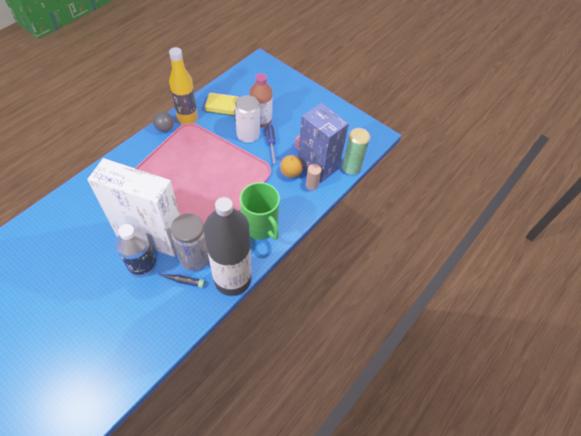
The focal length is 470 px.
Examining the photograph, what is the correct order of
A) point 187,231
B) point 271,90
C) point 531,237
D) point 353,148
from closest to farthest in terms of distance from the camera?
1. point 187,231
2. point 353,148
3. point 271,90
4. point 531,237

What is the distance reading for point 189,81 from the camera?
4.071 ft

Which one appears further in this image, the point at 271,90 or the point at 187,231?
the point at 271,90

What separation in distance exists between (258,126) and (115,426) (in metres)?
0.80

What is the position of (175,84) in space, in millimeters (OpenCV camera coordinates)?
(-301, -349, 1229)

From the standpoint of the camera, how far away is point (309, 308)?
1961 mm

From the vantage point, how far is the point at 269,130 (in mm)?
1324

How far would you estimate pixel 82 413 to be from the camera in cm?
92.8

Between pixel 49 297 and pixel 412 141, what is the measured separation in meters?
1.96

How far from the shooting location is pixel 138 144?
1.30 m

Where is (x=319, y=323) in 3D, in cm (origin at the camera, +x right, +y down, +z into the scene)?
(12.1, 43.4, 192.7)

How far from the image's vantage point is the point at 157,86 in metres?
2.62

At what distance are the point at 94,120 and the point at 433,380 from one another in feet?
6.72

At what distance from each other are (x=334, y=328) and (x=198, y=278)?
3.205 feet

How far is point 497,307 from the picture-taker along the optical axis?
2.01 metres

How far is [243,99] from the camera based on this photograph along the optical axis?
1248 millimetres

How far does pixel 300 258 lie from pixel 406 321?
1.27 metres

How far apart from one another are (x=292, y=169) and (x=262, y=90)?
0.23 m

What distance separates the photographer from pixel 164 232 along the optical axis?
1.03m

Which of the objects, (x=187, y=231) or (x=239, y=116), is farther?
(x=239, y=116)

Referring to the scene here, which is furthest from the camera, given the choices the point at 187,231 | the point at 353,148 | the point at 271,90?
the point at 271,90

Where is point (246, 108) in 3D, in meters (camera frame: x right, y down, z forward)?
(-0.115, -0.286, 1.230)
